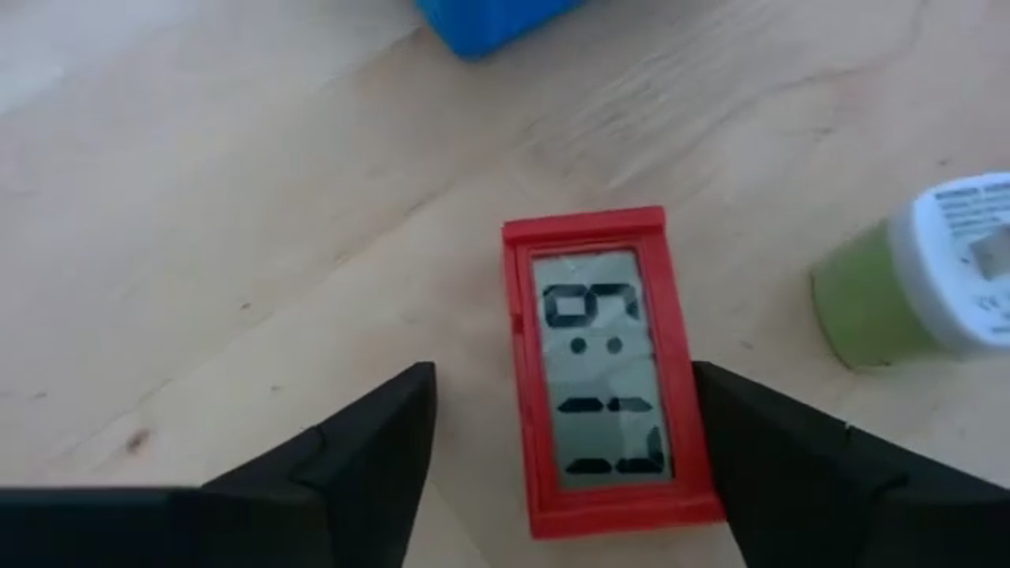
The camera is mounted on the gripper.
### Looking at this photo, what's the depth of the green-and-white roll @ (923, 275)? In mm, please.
~84 mm

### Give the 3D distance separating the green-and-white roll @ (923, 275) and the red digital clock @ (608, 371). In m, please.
~0.055 m

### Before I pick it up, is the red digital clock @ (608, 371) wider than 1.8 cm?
yes

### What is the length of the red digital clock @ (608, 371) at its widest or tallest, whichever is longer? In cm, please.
~5.5 cm

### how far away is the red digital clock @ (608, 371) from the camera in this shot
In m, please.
~0.091 m

